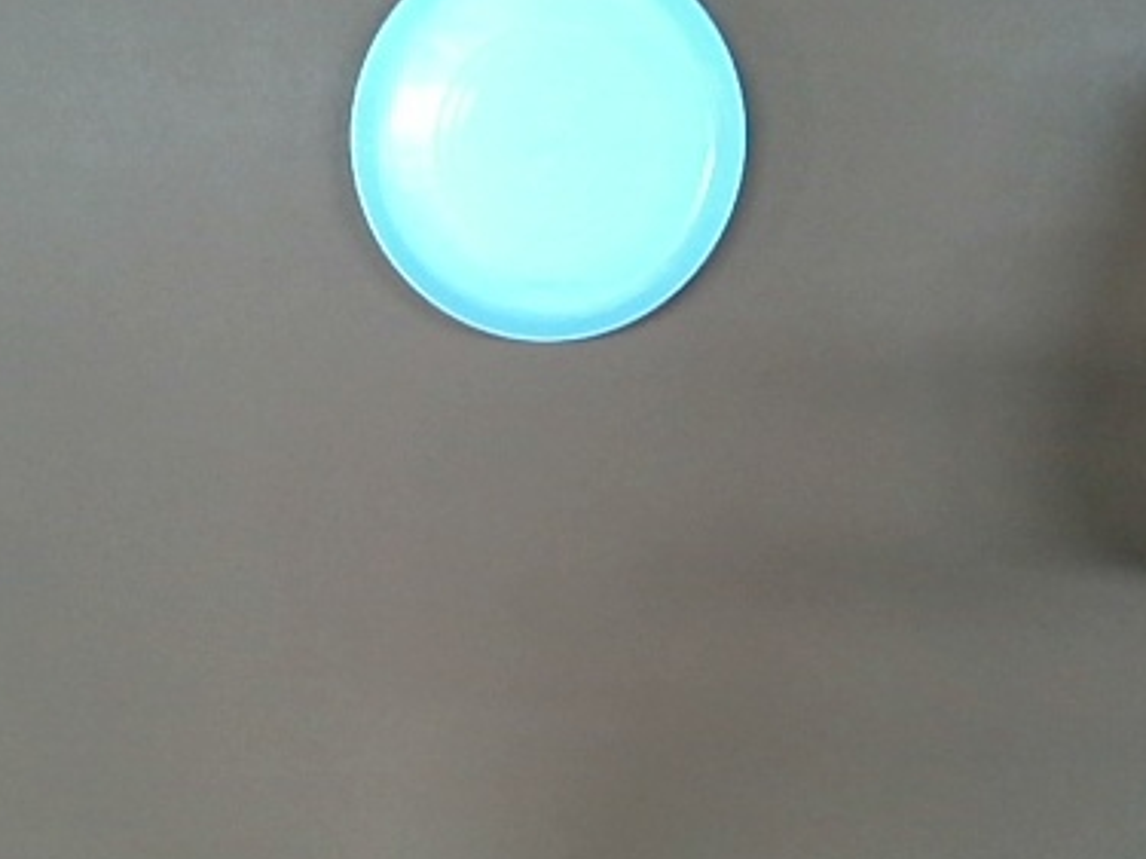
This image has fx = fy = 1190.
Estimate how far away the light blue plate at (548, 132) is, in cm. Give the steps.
Physical span ≈ 18.3 cm
Edges: (352, 137), (744, 137)
Span in pixels = 744 − 352 = 392 px
Depth = focal length × physical span ÷ span in pixels = 1190 × 18.3 ÷ 392 = 55.6 cm
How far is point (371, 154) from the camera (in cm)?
55.6
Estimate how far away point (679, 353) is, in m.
0.588
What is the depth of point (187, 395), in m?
0.603
